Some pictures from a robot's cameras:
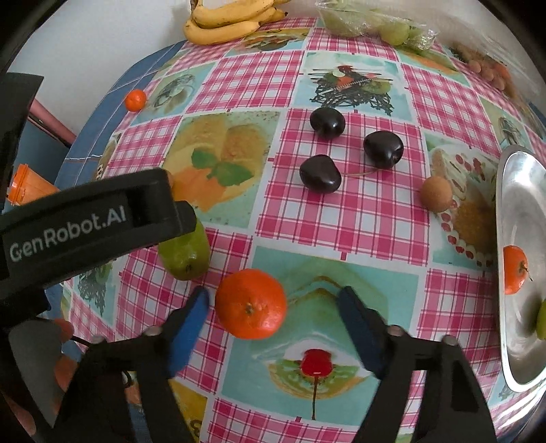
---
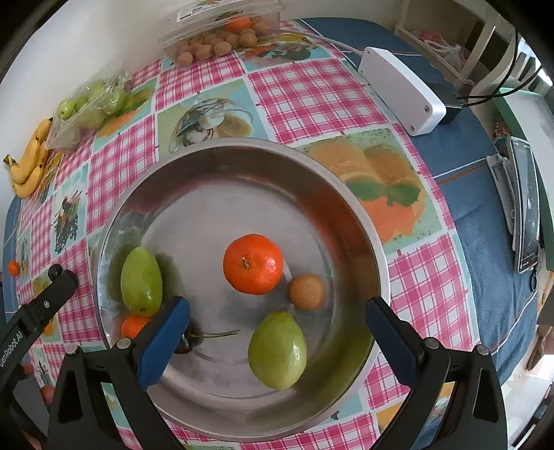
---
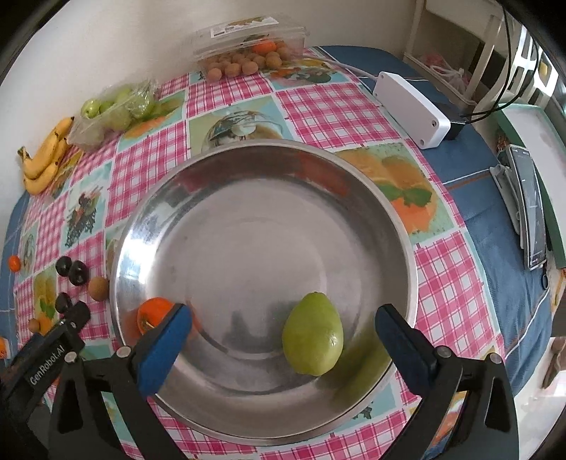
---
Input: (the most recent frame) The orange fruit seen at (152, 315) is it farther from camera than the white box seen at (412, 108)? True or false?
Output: false
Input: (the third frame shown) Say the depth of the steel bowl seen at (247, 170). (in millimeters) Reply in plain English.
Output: Somewhere near 183 millimetres.
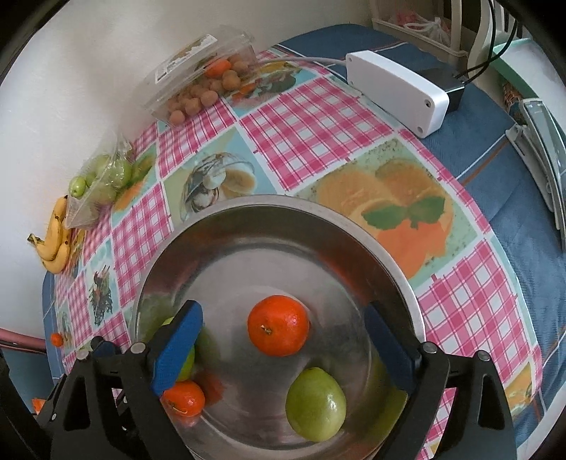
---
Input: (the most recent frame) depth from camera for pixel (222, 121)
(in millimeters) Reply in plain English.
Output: The depth is 231 millimetres.
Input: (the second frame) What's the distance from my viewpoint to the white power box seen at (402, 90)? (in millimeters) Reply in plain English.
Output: I'd estimate 147 millimetres.
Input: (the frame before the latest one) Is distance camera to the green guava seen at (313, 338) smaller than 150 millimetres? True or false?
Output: true
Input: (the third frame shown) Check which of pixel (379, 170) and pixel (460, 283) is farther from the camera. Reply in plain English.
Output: That's pixel (379, 170).
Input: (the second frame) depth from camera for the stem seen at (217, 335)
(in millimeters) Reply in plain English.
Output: The camera is 150 millimetres from the stem seen at (217, 335).
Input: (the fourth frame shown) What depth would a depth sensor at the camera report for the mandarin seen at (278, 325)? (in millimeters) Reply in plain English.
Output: 119 millimetres, roughly.
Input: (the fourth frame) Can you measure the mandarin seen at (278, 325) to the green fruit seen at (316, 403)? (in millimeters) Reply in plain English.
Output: ~55 millimetres
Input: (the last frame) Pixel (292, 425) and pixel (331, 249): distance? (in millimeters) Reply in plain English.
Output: Straight line: 122 millimetres.
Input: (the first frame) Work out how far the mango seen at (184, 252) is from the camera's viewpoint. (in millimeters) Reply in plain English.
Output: It's 117 millimetres away.
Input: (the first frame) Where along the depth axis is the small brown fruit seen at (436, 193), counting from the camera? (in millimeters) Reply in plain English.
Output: It's 103 millimetres away.
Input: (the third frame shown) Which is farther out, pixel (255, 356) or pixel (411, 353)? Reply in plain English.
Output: Probably pixel (255, 356).
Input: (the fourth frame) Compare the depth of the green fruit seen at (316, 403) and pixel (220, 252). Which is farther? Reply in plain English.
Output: That's pixel (220, 252).
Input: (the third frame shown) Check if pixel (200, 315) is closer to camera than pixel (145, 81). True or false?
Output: true
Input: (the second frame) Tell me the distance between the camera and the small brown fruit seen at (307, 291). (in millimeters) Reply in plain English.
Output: That's 132 millimetres.
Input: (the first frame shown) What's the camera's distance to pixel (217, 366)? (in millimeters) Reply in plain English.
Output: I'd estimate 122 millimetres.
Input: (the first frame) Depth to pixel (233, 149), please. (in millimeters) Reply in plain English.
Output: About 166 millimetres from the camera.
